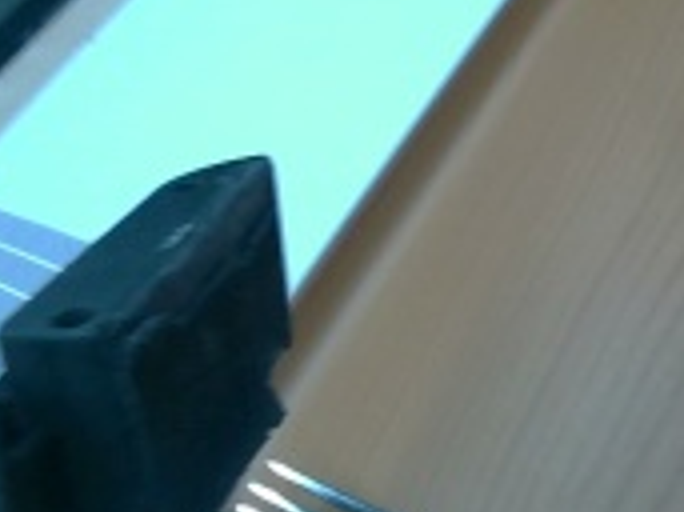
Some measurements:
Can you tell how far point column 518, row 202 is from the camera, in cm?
Around 22.0 centimeters.
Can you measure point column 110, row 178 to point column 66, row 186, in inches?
Looks like 0.8 inches.
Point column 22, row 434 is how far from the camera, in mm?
Depth: 82 millimeters.
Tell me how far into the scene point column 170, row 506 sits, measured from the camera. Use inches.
About 3.3 inches.
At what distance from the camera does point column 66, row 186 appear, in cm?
I'd say 35.2 centimeters.
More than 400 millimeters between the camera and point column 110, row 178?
no
